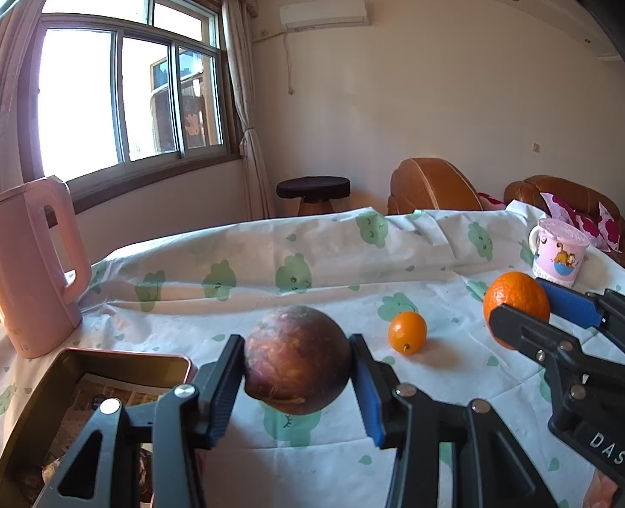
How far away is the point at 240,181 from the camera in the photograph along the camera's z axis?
2162 mm

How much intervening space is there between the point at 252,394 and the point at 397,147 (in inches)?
97.98

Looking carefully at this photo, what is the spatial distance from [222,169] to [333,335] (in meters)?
2.048

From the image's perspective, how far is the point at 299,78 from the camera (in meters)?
2.063

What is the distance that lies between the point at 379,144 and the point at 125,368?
245.8cm

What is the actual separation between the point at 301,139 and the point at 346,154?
1.456ft

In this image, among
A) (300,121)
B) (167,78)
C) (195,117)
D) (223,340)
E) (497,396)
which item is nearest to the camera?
(497,396)

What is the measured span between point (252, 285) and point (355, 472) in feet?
0.777

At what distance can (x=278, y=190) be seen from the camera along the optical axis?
6.573 feet

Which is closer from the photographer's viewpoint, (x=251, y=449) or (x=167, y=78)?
(x=251, y=449)

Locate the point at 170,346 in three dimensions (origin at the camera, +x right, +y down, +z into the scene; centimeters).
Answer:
(-14.2, 9.1, 22.2)

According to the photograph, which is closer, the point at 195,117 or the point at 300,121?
the point at 195,117

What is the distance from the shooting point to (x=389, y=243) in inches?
13.12

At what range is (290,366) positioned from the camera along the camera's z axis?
0.086 meters

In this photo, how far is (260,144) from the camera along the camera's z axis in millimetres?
2338

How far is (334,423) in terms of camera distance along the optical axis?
0.494 feet

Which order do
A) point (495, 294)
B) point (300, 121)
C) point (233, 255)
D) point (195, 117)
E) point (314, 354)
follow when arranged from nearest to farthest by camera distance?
1. point (314, 354)
2. point (495, 294)
3. point (233, 255)
4. point (195, 117)
5. point (300, 121)

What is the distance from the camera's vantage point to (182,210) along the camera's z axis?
147.4cm

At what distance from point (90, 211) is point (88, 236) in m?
0.112

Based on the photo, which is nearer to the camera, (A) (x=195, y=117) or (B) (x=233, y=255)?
(B) (x=233, y=255)

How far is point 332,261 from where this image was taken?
324 mm

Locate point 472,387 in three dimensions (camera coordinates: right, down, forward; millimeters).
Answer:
(131, 103, 161)

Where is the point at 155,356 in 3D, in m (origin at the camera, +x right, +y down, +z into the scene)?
(-0.110, 0.071, 0.149)
